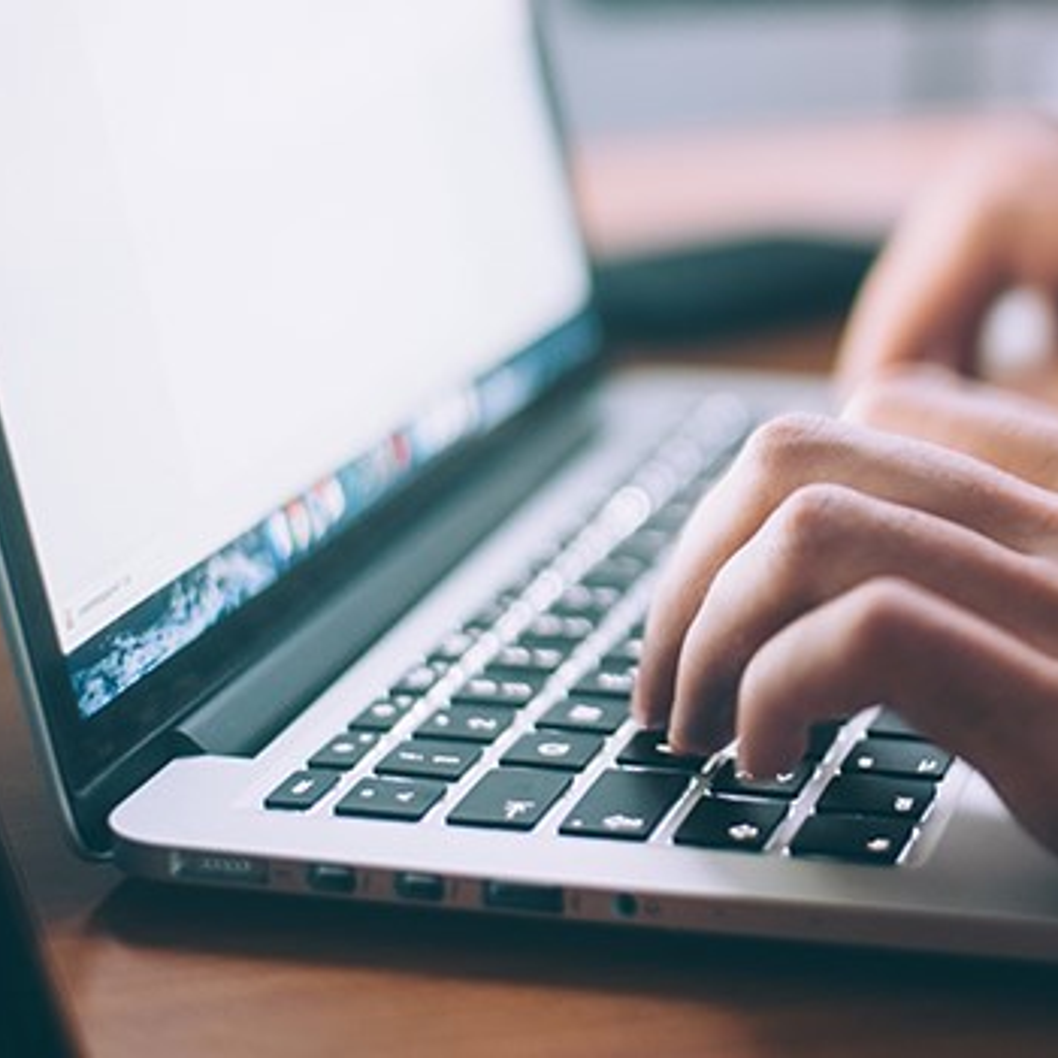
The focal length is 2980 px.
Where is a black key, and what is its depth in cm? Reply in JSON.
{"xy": [624, 805], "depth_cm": 47.3}
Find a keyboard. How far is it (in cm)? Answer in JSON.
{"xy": [578, 730], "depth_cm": 50.1}
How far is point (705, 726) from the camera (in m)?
0.475
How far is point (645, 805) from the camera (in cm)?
47.4
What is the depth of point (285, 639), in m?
0.540
